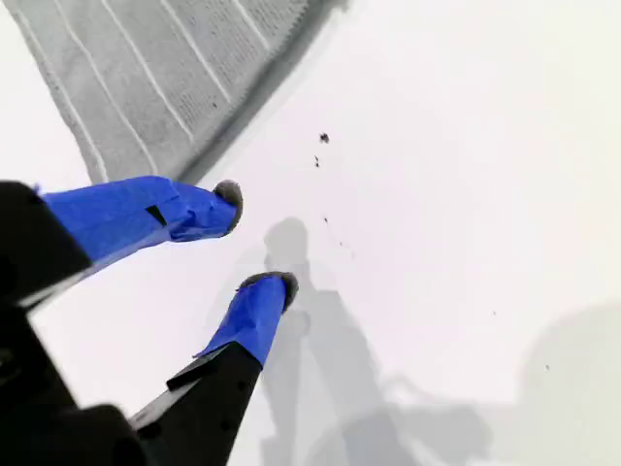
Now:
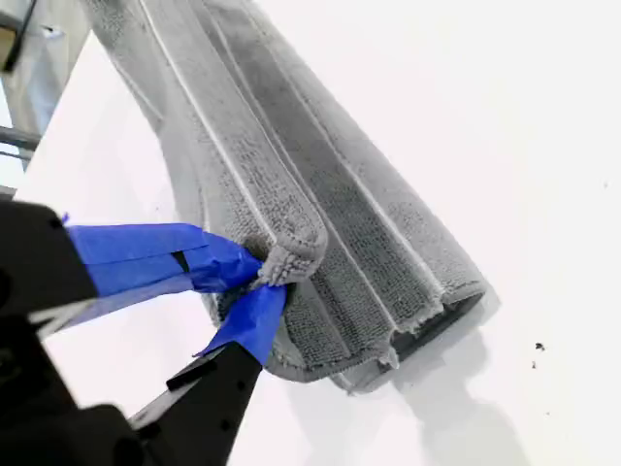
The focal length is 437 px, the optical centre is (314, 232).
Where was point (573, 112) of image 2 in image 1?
out of view
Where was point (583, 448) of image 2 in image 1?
[391, 235]
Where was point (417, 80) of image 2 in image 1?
out of view
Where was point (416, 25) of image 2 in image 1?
out of view
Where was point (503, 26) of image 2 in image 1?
out of view
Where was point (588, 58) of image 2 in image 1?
out of view
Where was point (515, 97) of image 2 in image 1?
out of view
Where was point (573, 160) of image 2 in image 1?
out of view
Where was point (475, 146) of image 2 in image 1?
out of view
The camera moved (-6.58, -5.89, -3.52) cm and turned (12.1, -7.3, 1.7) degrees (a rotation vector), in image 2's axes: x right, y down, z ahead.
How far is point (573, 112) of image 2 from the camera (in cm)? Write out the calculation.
In image 1: out of view, so can't triangulate
Estimated depth ≈ 19.7 cm
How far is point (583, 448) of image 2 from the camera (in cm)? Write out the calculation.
In image 1: (391, 235)
Lens distortion: small
With the camera's turn undone = (391, 235) rotated by (-12.1, 7.3, -1.7) degrees = (454, 327)
Parallax in x = 454 − 583 = -129 px
Pixels from centre = 454 − 314 = 140 px
Depth = (focal length × move right − pixels from centre × move ahead) / parallax = (437 × (-6.58) − 140 × (-3.52)) / (-129) = (-2875.46 − (-492.8)) / (-129) = -2382.66 / (-129) = 18.5 cm
